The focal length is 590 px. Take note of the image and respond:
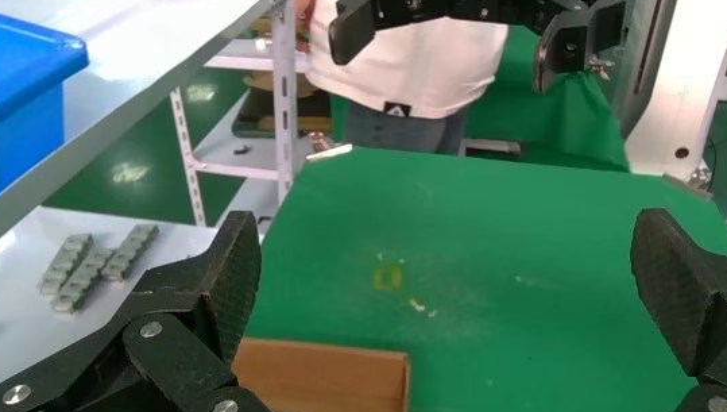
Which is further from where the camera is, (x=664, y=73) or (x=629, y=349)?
(x=664, y=73)

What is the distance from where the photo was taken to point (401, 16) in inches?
13.20

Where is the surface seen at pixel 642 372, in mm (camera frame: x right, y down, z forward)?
(281, 167, 574)

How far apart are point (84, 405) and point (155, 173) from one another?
2389 mm

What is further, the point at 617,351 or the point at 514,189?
the point at 514,189

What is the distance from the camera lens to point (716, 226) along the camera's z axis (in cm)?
77.0

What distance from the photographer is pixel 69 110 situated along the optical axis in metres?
0.402

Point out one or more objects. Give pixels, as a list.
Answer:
- person (424,66)

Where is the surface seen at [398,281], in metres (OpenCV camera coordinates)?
(0.042, 0.087, 0.684)

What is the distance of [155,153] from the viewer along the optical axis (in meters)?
2.481

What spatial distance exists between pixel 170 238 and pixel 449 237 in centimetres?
41.6

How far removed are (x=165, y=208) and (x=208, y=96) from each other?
950 millimetres

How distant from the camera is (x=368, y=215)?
786mm

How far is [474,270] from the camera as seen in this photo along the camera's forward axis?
0.696 meters

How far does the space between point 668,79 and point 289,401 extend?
1.719m

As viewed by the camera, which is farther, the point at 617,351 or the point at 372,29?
the point at 617,351

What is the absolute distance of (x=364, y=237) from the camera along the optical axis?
75.1 cm

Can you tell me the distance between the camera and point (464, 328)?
62.4 cm
